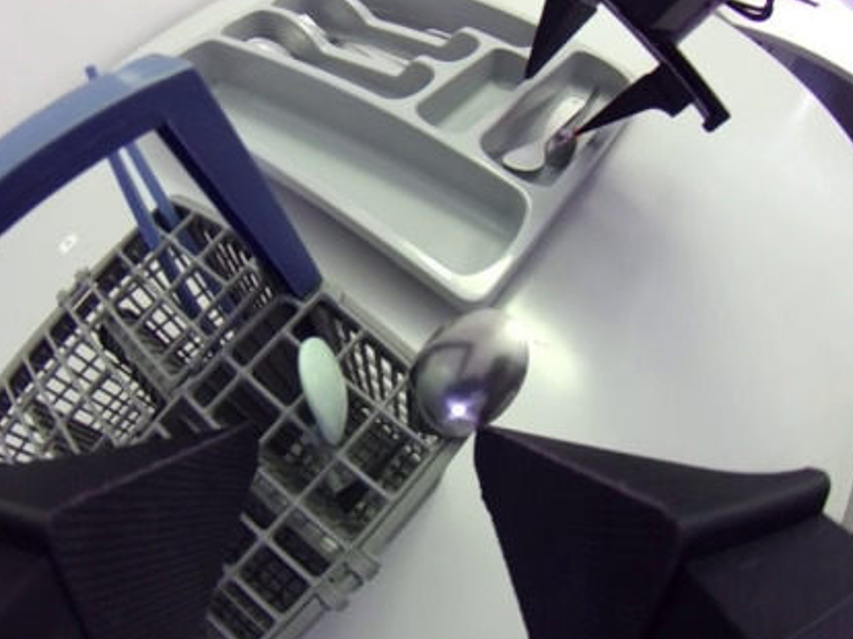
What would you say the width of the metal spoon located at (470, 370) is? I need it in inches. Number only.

1.3

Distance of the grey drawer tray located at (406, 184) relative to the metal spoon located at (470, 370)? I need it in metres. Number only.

0.237

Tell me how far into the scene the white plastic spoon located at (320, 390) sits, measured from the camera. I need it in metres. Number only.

0.102

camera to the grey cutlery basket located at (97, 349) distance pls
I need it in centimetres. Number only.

14.4

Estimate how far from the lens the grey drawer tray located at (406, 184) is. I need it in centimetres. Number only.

32.0

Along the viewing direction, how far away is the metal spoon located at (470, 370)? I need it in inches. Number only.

4.2

